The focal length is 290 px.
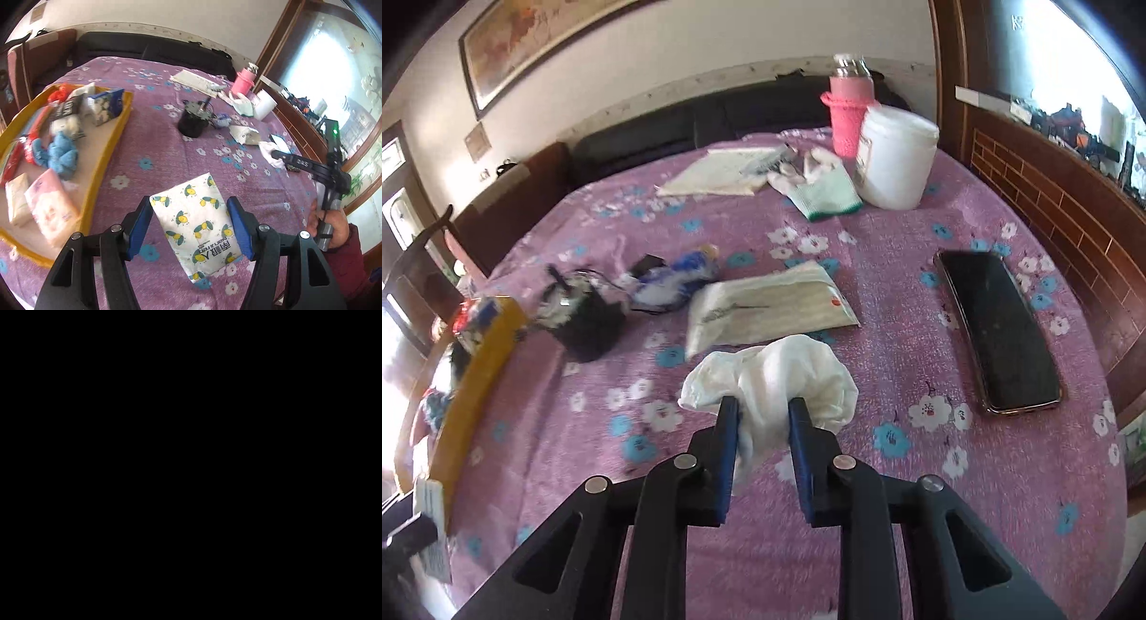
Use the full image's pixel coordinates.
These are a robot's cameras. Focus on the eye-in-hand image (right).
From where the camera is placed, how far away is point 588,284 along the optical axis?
20.8 cm

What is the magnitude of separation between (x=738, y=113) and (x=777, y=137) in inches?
35.67

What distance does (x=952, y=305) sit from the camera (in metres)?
0.195

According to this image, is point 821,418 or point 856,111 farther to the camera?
point 856,111

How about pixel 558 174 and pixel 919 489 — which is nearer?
pixel 919 489

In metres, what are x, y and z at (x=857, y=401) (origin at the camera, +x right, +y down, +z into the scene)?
(0.059, 0.043, 0.165)

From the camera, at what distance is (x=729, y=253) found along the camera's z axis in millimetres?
281

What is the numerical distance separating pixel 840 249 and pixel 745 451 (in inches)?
7.99

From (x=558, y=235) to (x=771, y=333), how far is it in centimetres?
51.0

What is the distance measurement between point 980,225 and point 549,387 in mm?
458

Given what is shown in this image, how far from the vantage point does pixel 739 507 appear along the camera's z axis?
0.138 m

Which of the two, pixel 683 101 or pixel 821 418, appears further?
pixel 683 101

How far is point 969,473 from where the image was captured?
12.0cm

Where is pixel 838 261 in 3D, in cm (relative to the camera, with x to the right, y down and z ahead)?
(6.8, -5.9, 24.3)

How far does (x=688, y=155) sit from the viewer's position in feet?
1.847

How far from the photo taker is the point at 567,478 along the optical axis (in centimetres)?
15.7

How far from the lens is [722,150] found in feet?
1.656
